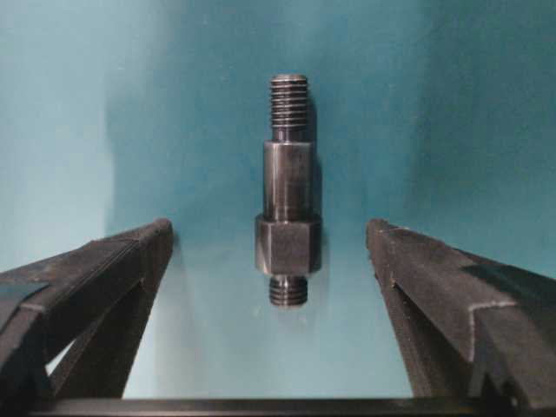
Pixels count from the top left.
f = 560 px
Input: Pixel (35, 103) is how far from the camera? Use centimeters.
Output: 14.8 cm.
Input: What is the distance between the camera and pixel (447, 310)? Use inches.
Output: Approximately 3.7 in.
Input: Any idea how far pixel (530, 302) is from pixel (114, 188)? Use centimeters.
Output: Somewhere around 11.0 cm.
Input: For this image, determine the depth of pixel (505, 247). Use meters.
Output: Close to 0.162 m.
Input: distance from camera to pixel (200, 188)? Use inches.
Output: Roughly 6.1 in.
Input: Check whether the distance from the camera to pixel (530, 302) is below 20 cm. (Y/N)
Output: Y.
